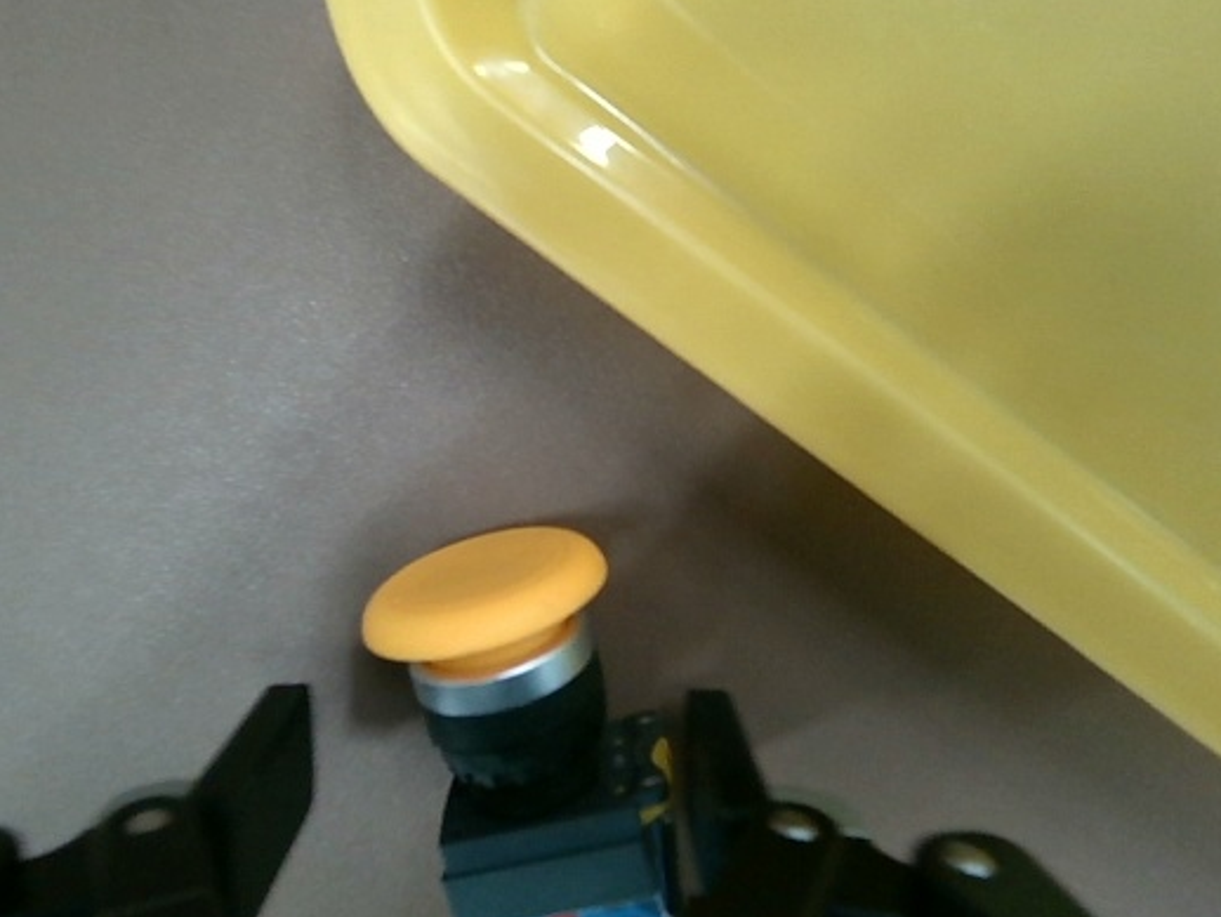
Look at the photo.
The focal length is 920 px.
What's the 3D distance the yellow tray at (925,126) to the yellow-orange cap at (500,590)?

101 mm

What's the depth to the yellow tray at (925,126)?

148 mm

How far does the yellow-orange cap at (500,590) extend at its longest?

39 mm

please estimate depth for the yellow-orange cap at (500,590)

140 mm

